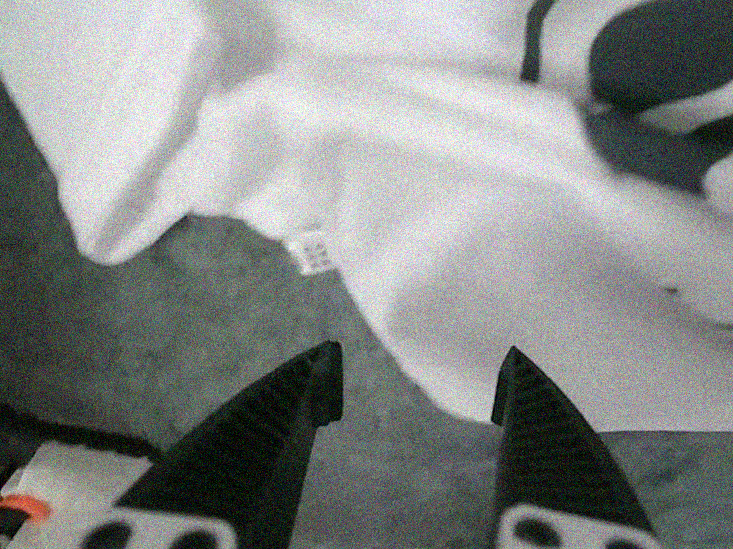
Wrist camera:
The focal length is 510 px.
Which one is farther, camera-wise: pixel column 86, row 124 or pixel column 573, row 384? Pixel column 573, row 384.
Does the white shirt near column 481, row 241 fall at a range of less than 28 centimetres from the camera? Yes.
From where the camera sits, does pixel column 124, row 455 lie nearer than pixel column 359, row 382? No.
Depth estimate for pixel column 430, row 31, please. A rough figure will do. 12 centimetres.
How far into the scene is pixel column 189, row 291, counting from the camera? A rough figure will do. 18 centimetres.
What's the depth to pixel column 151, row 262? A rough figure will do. 17 centimetres.
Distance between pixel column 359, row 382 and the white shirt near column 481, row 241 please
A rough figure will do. 8 centimetres.
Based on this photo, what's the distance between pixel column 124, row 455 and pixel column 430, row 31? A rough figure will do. 23 centimetres.
